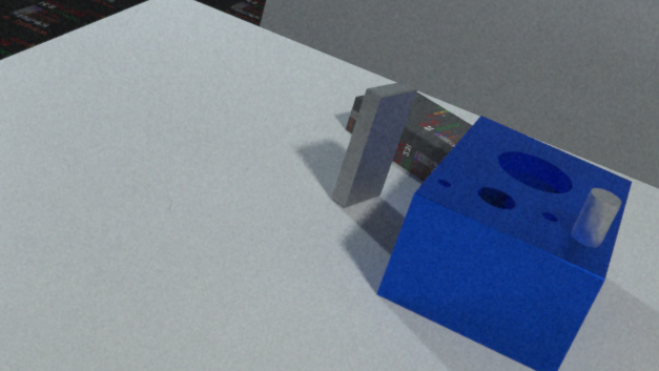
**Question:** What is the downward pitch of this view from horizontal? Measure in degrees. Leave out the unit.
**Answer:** 28

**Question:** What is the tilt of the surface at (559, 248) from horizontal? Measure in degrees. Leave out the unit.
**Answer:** 0

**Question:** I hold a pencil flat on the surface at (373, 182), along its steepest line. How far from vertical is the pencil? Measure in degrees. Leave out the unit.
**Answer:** 0

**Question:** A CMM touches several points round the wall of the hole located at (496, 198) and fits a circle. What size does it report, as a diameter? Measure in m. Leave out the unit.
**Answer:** 0.020

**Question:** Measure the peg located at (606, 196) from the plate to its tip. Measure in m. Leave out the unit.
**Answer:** 0.024

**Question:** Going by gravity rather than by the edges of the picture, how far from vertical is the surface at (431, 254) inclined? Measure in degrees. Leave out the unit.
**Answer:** 0

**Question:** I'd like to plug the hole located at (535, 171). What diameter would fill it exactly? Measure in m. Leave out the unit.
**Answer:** 0.044

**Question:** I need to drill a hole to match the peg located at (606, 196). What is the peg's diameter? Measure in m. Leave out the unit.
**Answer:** 0.016

